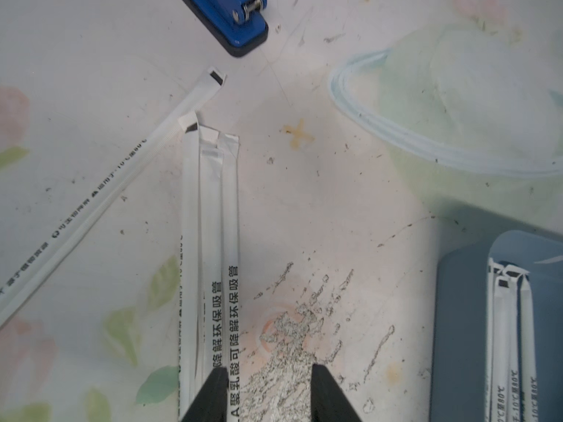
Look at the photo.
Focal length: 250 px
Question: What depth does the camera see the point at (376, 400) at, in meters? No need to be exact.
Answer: approximately 0.16 m

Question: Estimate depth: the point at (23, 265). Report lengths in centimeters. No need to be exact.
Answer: approximately 13 cm

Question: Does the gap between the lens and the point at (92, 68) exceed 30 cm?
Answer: no

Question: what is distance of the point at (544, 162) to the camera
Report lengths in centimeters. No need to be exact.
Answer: approximately 24 cm

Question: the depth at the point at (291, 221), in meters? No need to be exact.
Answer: approximately 0.17 m

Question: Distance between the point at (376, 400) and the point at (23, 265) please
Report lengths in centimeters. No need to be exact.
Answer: approximately 23 cm

